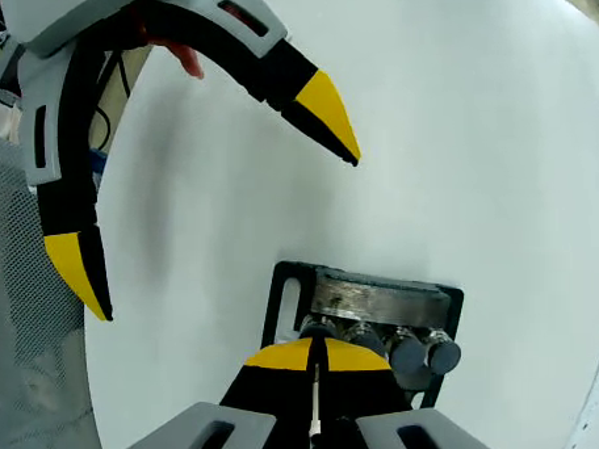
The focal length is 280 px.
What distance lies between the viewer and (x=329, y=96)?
0.388 ft

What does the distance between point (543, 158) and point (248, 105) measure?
27.5 centimetres

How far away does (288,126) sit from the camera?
20.3 centimetres

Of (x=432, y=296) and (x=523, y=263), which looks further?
(x=523, y=263)

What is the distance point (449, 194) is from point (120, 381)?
0.338m

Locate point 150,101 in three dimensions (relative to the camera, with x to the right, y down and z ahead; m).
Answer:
(-0.142, -0.113, 0.217)

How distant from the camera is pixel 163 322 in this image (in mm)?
199

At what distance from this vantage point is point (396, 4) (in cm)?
20.7

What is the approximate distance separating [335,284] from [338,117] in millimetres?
85

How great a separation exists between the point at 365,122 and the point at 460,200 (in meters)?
0.095

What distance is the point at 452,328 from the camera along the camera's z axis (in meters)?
0.172

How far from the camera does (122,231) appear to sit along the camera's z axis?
209mm

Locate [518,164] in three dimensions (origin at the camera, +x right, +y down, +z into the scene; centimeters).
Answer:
(19.1, -4.9, 18.5)

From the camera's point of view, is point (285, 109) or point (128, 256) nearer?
point (285, 109)

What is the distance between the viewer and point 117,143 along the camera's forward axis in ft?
0.711

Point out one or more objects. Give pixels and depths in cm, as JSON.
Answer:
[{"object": "vise", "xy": [382, 296], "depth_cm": 14.5}]

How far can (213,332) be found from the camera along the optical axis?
0.639 feet

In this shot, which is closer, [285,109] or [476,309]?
[285,109]
